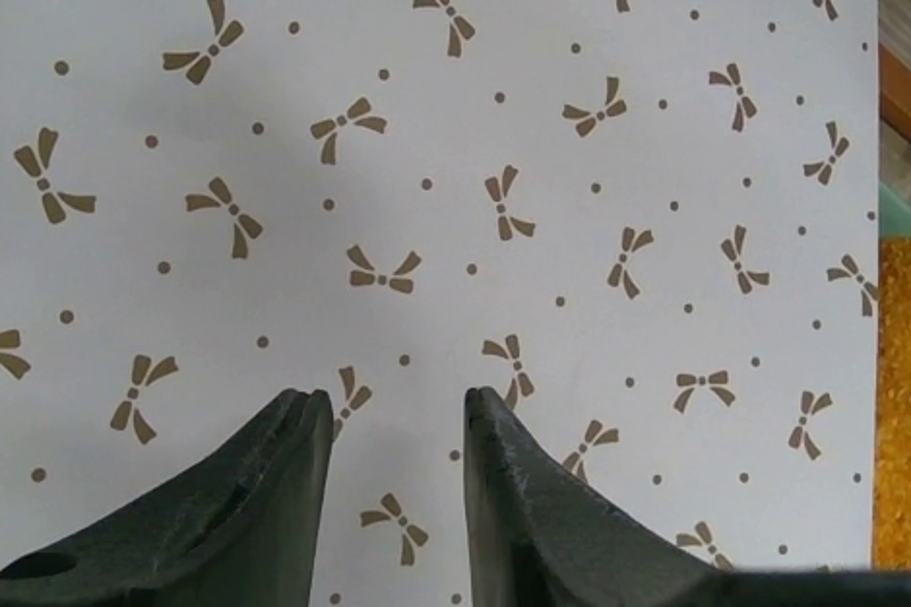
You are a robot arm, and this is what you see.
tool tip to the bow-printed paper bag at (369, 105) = 7.2 cm
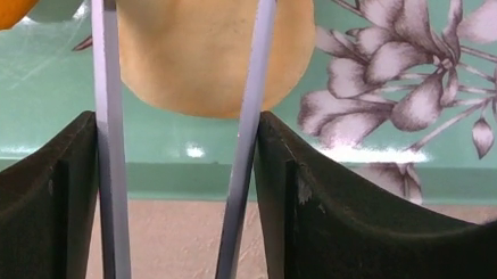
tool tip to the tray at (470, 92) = 14.4 cm
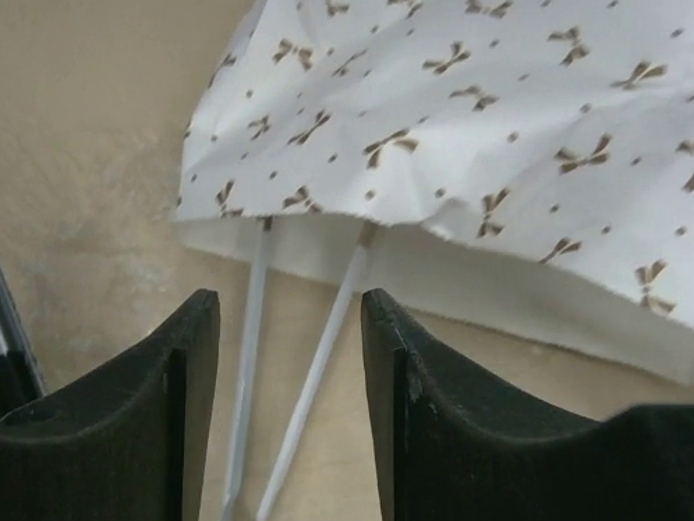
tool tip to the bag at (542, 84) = 12.8 cm
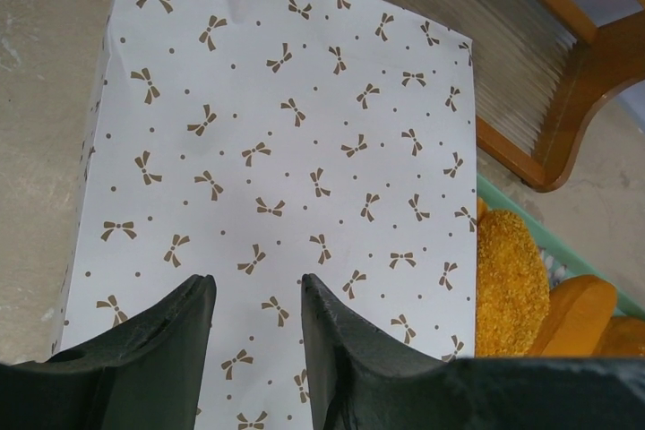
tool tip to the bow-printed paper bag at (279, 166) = 10.0 cm
